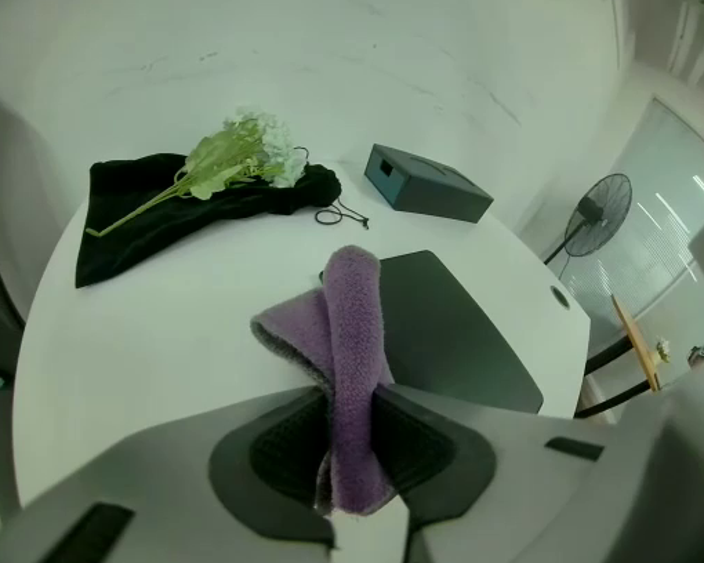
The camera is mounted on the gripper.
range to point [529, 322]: 0.25 m
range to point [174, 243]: 0.17 m
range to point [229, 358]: 0.12 m
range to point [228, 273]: 0.17 m
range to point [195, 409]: 0.10 m
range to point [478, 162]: 0.63 m
